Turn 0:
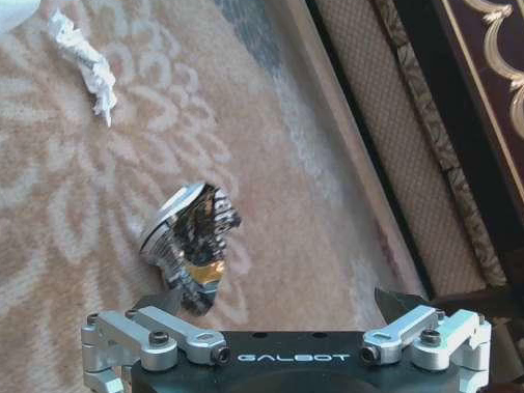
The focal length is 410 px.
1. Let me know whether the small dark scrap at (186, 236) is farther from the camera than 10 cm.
yes
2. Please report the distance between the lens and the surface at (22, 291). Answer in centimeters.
19.5
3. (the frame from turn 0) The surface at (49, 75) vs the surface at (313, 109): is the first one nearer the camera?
yes
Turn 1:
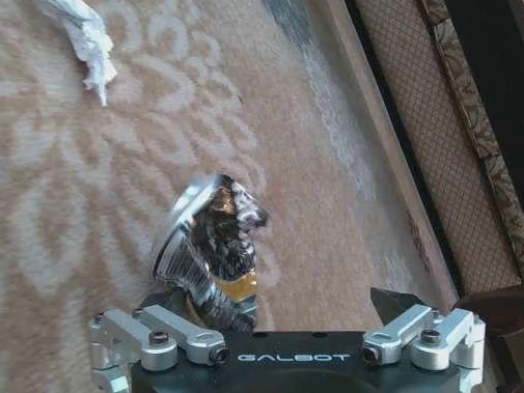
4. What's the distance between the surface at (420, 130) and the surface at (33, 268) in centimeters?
169.6
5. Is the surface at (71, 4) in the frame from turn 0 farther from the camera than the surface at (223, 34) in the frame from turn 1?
no
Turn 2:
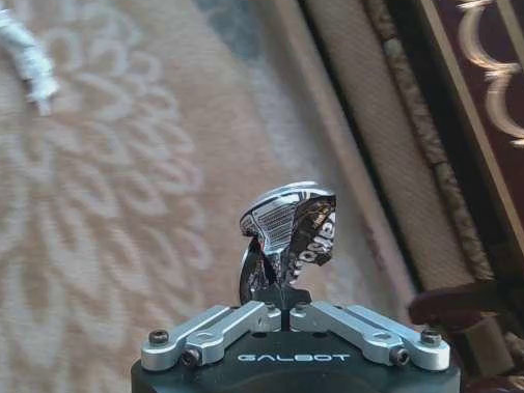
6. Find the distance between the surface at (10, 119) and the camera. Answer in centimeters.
25.5
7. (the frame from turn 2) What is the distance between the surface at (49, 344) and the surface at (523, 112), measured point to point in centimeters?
67.0
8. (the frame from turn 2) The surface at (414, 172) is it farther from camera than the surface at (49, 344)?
yes
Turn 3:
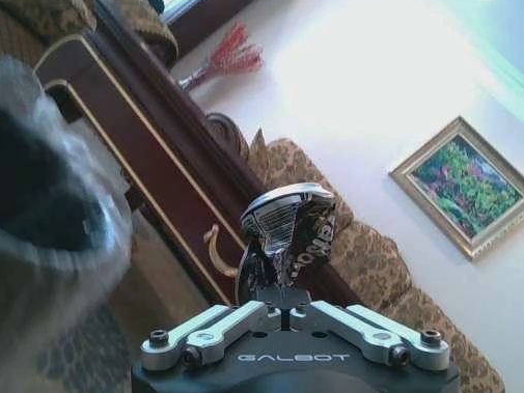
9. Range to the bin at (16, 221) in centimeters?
32.5
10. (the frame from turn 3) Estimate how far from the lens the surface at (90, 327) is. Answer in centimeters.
93.0
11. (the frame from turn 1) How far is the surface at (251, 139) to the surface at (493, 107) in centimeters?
109.5
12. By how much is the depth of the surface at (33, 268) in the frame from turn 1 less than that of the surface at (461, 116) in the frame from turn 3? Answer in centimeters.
270.6
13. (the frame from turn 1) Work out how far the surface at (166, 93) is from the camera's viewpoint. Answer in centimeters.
29.3
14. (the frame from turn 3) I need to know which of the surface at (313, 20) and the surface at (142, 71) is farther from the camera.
surface at (313, 20)
